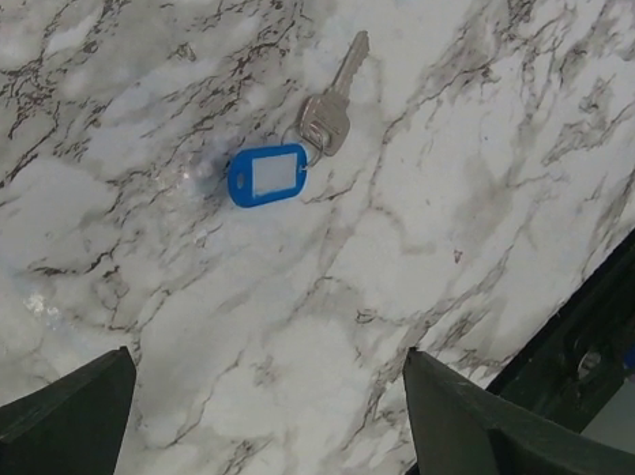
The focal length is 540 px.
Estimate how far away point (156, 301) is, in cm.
21.5
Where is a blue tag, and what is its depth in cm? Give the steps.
Position in the image: (266, 176)
Edge pixels: (264, 148), (271, 202)
Apparent size = √((271 - 264)² + (202 - 148)²) = 54 px
Physical size ≈ 2.2 cm
Depth = focal length · physical size / apparent size = 540 · 2.2 / 54 = 22.0 cm
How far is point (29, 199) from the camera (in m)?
0.18
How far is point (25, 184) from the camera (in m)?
0.18
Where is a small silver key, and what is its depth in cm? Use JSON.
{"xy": [323, 123], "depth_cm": 22.6}
